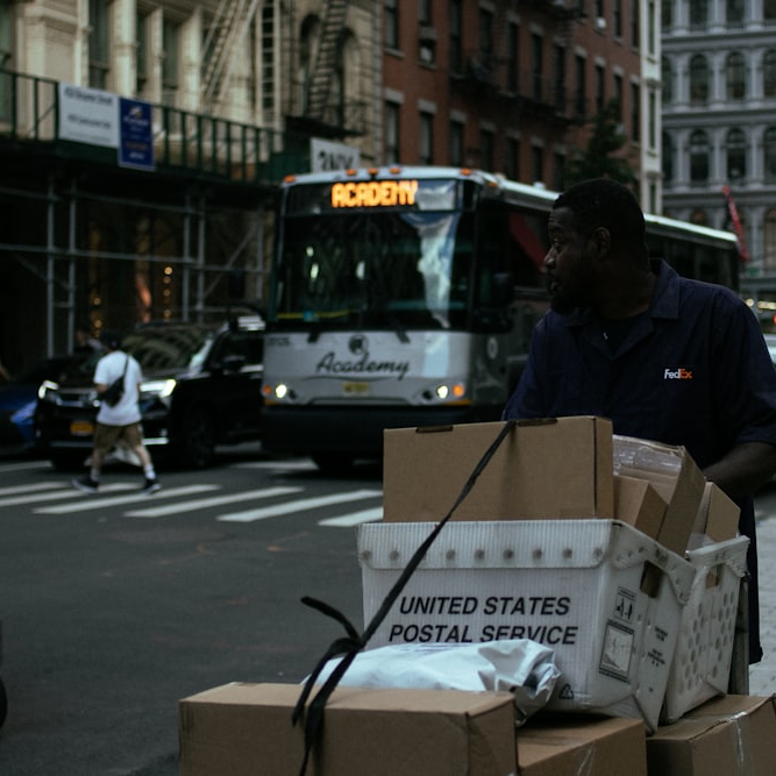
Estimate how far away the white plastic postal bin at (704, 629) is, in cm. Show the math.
Edge pixels: (720, 542), (694, 709)
True size ≈ 34.4 cm
Apparent size = sqrt((720 - 694)^2 + (709 - 542)^2) = 169 px
Focal length ≈ 1620 px
Distance = focal length * true size / apparent size = 1620 * 34.4 / 169 = 329.8 cm
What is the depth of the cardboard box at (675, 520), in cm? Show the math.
Edge pixels: (621, 476), (704, 477)
True size ≈ 15.6 cm
Apparent size = sqrt((704 - 621)^2 + (477 - 476)^2) = 83 px
Distance = focal length * true size / apparent size = 1620 * 15.6 / 83 = 304.5 cm
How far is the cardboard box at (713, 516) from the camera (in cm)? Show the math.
Edge pixels: (709, 481), (690, 551)
True size ≈ 15.1 cm
Apparent size = sqrt((709 - 690)^2 + (551 - 481)^2) = 73 px
Distance = focal length * true size / apparent size = 1620 * 15.1 / 73 = 335.1 cm
